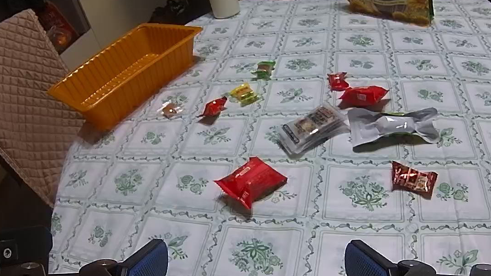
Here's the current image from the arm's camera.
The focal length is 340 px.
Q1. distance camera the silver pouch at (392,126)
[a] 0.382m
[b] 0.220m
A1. [a] 0.382m

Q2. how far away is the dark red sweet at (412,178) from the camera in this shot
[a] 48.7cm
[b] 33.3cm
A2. [b] 33.3cm

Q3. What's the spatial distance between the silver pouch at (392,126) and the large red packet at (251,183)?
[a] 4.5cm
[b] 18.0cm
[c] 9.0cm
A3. [b] 18.0cm

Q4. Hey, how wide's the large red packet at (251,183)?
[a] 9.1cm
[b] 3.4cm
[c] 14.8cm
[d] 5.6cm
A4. [d] 5.6cm

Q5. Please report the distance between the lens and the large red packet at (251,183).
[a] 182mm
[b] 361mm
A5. [b] 361mm

